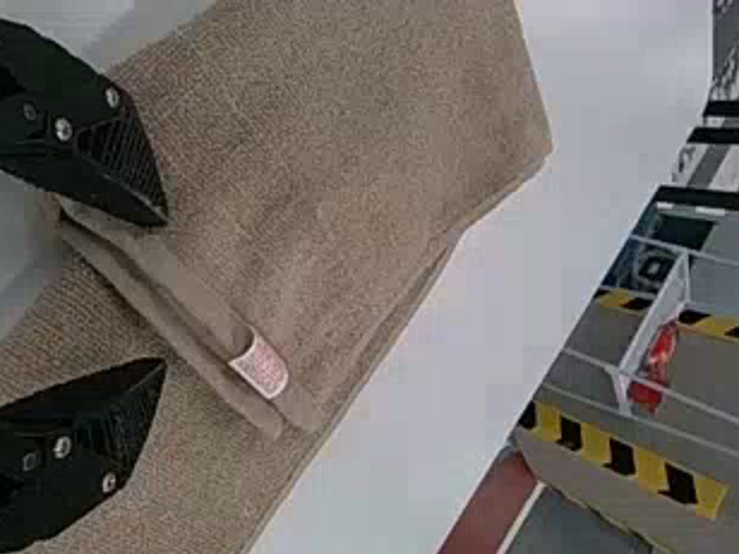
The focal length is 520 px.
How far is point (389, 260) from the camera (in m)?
0.266
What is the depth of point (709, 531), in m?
1.750
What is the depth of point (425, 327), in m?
0.332
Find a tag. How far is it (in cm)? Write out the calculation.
Position in the image: (260, 365)
Endpoints: (247, 383), (275, 350)
Size in the image = sqrt((275 - 247)^2 + (383 - 350)^2) = 43 px
True size: about 1.8 cm
Depth = focal length * true size / size in the image = 520 * 1.8 / 43 = 21.8 cm
